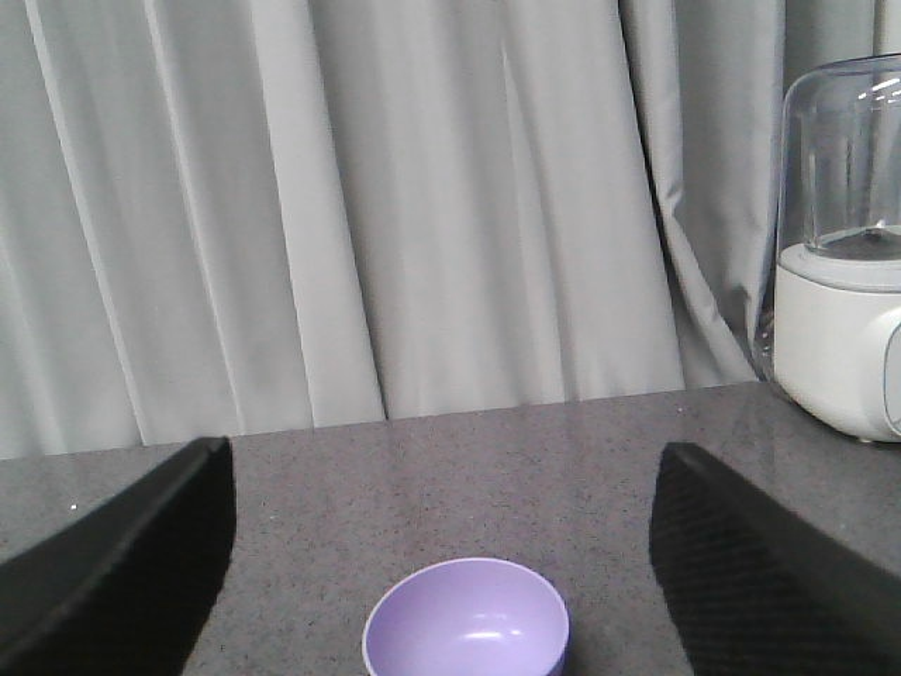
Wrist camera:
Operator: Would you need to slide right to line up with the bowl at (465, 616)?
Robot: yep
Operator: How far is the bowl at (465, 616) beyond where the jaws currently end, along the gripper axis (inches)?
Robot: 11.6in
